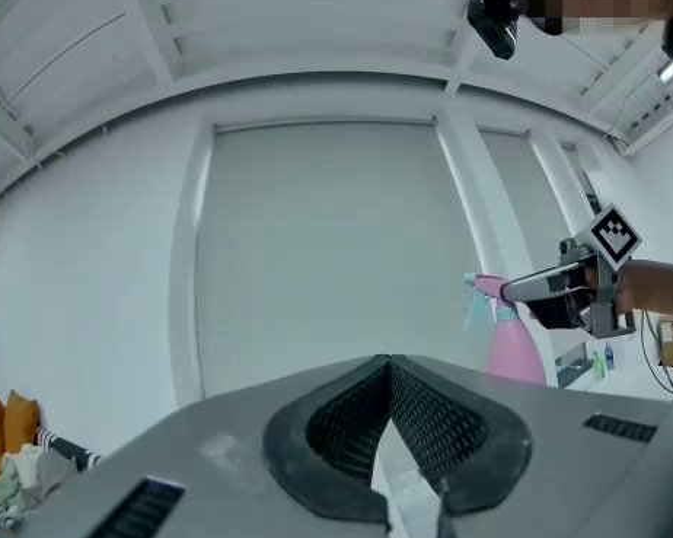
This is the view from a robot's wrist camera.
Question: Camera distance of the point at (458, 277)? Use cm.
Answer: 105.0 cm

Question: Which has the lower depth value, the point at (249, 115) or the point at (281, 362)?
Answer: The point at (281, 362)

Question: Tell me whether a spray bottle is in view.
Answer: Yes, there is a spray bottle on the right side.

Question: Distance, the bottle located at (512, 346) to the point at (458, 277)? Use cm.
Answer: 92.9 cm

Question: Can you see whether the bottle located at (512, 346) or the point at (446, 79) is farther from the camera?
Answer: The point at (446, 79)

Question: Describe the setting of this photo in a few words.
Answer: A white room with a high, beamed ceiling.

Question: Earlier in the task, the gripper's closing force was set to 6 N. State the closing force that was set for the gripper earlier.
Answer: The gripper's closing force was set to 6 N.

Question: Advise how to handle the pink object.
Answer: Hold it upright and avoid squeezing the trigger.

